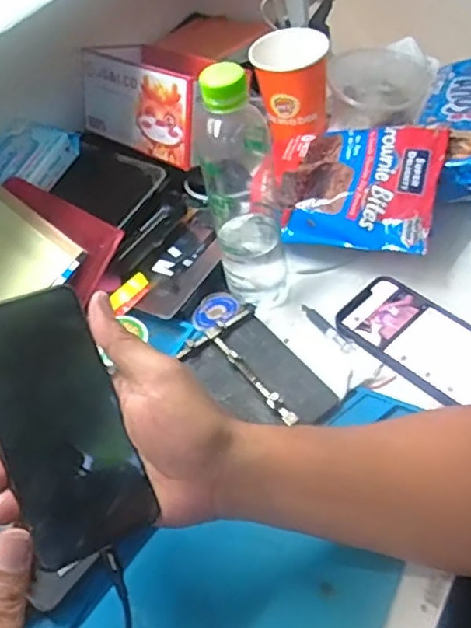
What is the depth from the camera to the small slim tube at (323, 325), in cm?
55.2
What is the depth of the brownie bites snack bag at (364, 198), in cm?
60.9
